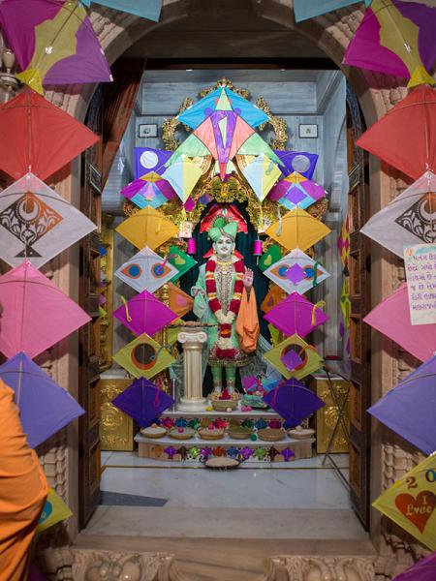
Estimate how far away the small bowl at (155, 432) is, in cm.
540.2
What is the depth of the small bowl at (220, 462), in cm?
484.8
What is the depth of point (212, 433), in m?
5.336
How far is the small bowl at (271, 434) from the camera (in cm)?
535.2
